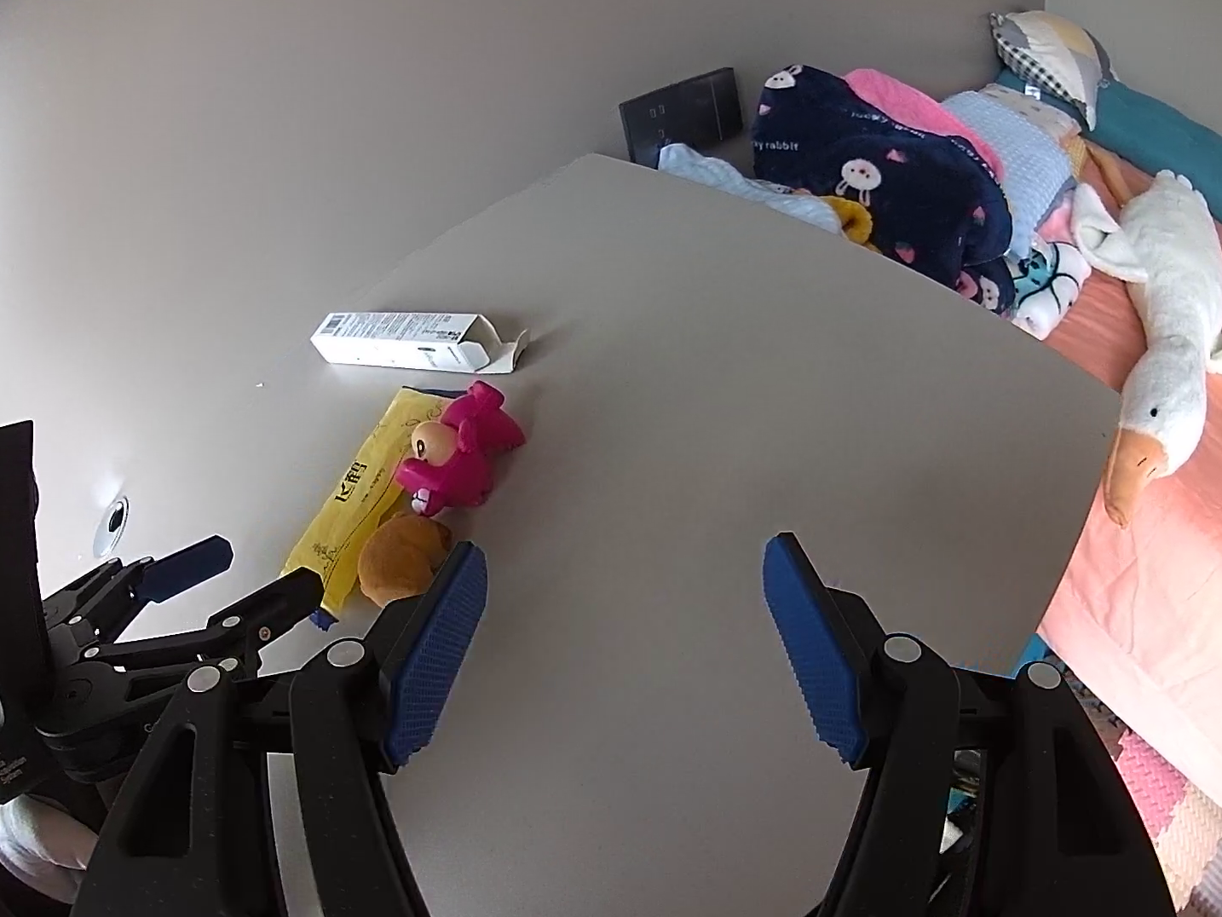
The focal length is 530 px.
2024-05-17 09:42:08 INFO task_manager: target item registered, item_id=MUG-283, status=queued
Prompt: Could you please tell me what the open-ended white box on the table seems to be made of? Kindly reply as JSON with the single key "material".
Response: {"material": "cardboard"}

Prompt: Tell me how wide the carton near (403, 342) is. A rough figure will do.
Response: 4 centimeters

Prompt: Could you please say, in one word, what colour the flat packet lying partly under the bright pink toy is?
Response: Yellow

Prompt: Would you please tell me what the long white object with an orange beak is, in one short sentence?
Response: It is a plush goose or duck toy.

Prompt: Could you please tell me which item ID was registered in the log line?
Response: The item ID is MUG-283.

